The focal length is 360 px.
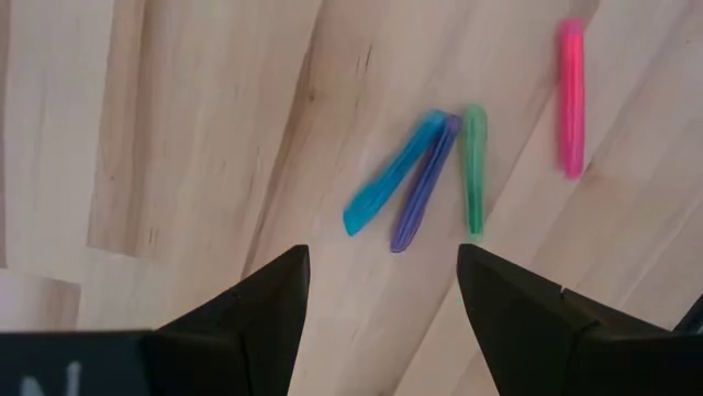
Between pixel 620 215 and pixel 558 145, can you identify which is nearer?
pixel 558 145

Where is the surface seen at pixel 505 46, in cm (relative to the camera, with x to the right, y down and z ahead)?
(8.2, -8.4, 19.1)

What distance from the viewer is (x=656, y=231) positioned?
24.6 centimetres

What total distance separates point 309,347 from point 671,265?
27.2cm

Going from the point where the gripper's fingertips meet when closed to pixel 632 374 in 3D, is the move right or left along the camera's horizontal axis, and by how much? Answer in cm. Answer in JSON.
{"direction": "right", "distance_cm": 2.8}

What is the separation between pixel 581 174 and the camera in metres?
0.224

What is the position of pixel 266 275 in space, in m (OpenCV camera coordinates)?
(-0.020, 0.017, 0.082)

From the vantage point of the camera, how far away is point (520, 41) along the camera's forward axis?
0.191 m

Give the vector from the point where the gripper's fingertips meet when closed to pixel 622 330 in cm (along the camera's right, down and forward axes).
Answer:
(3.4, 0.2, -5.1)

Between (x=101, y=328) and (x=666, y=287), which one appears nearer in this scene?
(x=101, y=328)

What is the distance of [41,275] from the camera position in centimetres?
21.4

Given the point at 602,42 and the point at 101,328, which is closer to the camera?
the point at 602,42

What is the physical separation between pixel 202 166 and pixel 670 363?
203 mm

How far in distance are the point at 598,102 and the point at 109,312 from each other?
0.330 metres

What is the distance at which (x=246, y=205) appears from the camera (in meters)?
0.211

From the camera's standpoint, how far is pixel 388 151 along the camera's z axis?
0.206 m

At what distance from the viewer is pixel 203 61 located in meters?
0.180

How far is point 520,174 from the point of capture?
0.220 meters

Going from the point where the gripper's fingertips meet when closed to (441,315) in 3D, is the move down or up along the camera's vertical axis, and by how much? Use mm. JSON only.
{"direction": "down", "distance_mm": 63}

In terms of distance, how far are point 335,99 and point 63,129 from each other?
0.145 meters

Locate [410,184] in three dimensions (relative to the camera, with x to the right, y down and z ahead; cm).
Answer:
(3.4, -1.0, 21.5)

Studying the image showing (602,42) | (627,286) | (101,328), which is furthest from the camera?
(627,286)

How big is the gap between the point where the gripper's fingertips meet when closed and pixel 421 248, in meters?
0.128

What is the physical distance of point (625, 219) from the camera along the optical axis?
0.787ft

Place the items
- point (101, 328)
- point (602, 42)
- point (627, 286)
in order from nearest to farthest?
point (602, 42), point (101, 328), point (627, 286)

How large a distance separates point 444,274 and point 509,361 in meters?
0.165

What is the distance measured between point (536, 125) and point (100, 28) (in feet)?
0.779
